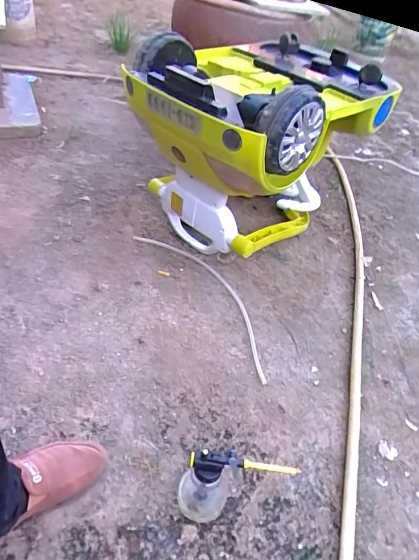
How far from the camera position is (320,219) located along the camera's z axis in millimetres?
1212

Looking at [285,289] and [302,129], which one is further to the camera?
[285,289]

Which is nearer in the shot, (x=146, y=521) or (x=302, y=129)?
(x=146, y=521)

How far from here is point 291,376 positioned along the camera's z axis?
88.2 cm

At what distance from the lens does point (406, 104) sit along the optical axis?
5.408 feet

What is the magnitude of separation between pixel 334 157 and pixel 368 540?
1100 mm

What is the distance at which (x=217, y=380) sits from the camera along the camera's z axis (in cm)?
87.0

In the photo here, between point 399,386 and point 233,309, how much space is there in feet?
1.276

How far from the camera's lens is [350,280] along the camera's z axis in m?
1.078

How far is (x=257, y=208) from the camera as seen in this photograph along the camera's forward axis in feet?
4.077

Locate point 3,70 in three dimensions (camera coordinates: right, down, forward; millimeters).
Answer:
(-1100, -1115, 2272)

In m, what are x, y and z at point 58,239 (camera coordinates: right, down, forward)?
(-0.425, -0.115, 1.201)

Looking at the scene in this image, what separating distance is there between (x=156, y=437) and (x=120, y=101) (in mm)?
1438

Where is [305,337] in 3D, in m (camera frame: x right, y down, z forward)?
(0.217, 0.129, 0.956)

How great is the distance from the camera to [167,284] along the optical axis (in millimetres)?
1064

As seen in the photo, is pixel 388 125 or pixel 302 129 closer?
pixel 302 129

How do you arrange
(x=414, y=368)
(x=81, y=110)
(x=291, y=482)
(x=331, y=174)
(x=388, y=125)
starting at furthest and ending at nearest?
(x=81, y=110)
(x=388, y=125)
(x=331, y=174)
(x=414, y=368)
(x=291, y=482)

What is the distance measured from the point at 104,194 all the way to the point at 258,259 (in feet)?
1.855

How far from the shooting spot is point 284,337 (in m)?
0.956

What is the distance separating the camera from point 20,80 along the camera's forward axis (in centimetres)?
217.5

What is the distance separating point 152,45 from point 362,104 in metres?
0.458

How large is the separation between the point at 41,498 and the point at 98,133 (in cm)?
134.7

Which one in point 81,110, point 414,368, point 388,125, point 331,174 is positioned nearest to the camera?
point 414,368
